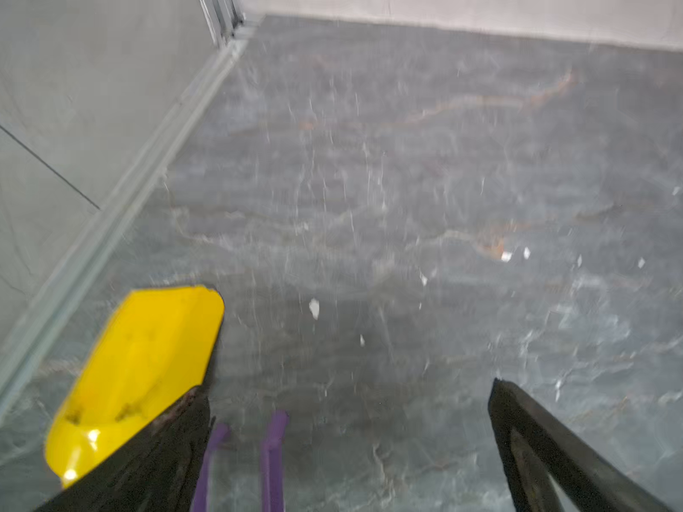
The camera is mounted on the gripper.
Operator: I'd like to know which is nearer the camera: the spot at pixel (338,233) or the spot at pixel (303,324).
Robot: The spot at pixel (303,324)
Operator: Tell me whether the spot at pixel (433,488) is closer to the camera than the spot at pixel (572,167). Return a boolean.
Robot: True
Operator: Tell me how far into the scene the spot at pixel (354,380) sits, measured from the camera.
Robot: ~0.16 m
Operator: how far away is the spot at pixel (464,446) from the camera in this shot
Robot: ~0.14 m
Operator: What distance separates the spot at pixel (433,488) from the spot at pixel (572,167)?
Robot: ~0.23 m
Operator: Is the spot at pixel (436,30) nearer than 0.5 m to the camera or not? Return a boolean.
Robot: True
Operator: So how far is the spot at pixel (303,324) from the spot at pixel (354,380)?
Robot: ~0.04 m
